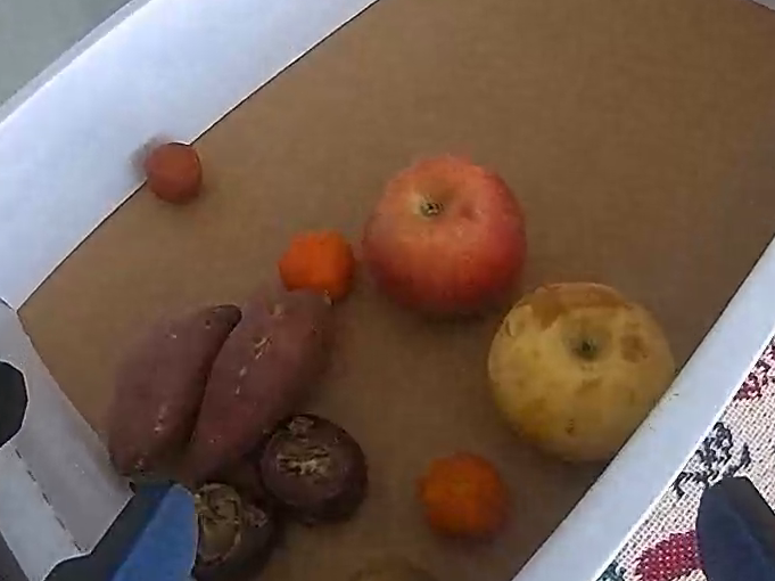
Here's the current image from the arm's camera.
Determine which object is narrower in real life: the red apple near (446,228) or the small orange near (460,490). small orange
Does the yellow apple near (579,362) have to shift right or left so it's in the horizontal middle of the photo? left
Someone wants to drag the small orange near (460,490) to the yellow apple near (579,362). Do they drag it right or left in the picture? right
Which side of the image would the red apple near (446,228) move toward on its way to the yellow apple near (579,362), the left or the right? right
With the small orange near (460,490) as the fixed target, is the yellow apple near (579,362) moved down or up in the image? down
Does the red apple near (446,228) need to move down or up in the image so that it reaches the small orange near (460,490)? down
